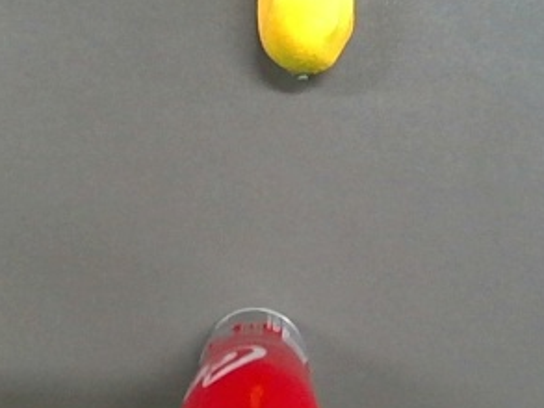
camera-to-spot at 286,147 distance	35.7 centimetres
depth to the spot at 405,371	36.2 centimetres
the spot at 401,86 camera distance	35.8 centimetres
